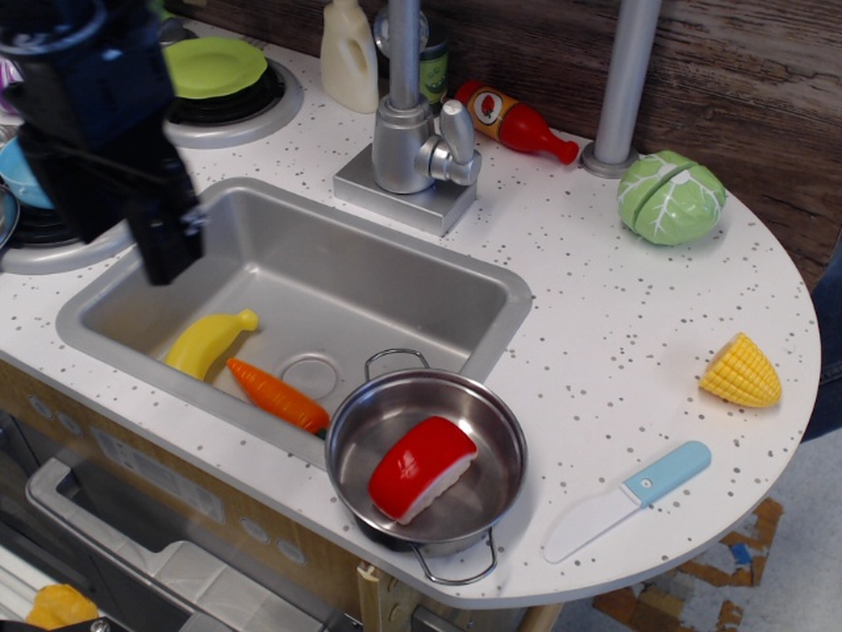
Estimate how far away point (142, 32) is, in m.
0.30
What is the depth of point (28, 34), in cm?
27.2
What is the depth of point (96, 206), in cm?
36.9
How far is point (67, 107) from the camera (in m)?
0.29
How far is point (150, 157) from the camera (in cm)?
29.9
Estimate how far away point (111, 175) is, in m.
0.32
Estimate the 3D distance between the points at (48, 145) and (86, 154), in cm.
1.9
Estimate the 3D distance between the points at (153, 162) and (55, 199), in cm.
8.0
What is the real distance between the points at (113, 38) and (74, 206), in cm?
9.5
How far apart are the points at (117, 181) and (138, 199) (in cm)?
2.4
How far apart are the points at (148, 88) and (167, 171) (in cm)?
4.4
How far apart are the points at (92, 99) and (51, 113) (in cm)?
2.1
